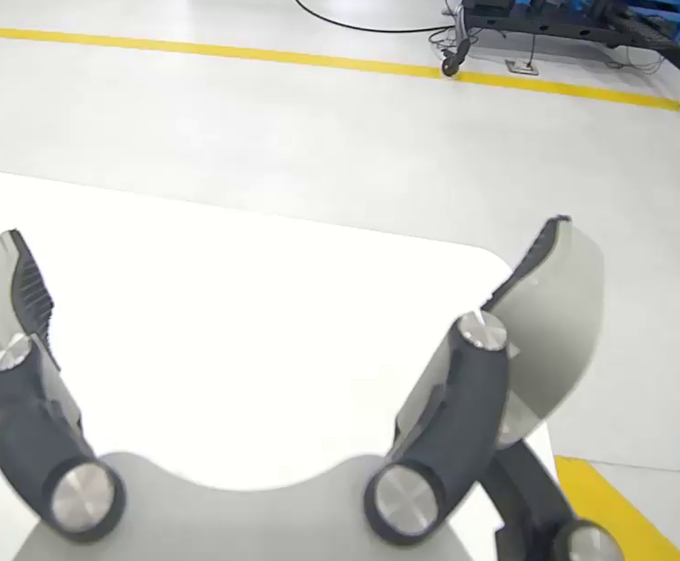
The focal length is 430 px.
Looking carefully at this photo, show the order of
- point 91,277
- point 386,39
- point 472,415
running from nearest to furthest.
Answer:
point 472,415 → point 91,277 → point 386,39

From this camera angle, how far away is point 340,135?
54.78 inches

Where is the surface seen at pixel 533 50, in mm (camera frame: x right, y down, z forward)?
(874, -1019, 1907)

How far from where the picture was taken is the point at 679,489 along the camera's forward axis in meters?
0.936

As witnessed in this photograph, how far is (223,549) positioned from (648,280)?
141.9cm

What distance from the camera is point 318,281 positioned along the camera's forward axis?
14.11 inches

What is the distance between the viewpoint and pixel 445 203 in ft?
4.186

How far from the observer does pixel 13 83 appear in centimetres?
133.9

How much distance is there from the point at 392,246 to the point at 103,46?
1826mm

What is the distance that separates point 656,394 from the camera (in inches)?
40.94

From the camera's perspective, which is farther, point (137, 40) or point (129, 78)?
point (137, 40)

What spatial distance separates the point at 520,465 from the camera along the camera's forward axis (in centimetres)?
9.0

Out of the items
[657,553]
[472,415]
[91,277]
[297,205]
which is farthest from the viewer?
[297,205]

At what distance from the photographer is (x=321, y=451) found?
0.960ft

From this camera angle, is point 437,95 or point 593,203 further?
point 437,95

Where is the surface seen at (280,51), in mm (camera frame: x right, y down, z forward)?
(-246, -948, 1662)

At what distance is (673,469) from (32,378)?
1.176 metres

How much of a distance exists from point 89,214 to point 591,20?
87.52 inches

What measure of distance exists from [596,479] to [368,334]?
0.809m

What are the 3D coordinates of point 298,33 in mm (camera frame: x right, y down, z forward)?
(-181, -1099, 1779)

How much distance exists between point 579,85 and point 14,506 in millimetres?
2150

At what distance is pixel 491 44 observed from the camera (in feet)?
6.277
